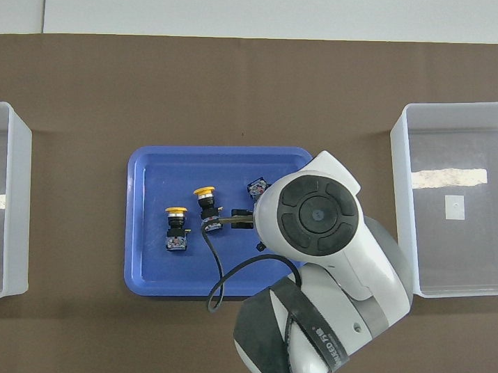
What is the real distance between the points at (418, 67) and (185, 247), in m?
0.567
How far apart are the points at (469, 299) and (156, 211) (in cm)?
61.4
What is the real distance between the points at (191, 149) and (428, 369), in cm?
58.0
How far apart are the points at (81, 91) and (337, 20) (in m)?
0.516
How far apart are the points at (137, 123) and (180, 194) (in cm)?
15.9
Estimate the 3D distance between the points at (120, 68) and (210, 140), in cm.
22.9
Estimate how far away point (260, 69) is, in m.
0.924
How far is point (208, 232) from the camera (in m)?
0.870
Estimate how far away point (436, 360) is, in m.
0.852
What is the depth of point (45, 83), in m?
0.913
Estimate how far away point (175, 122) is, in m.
0.904
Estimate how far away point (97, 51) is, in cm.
92.5
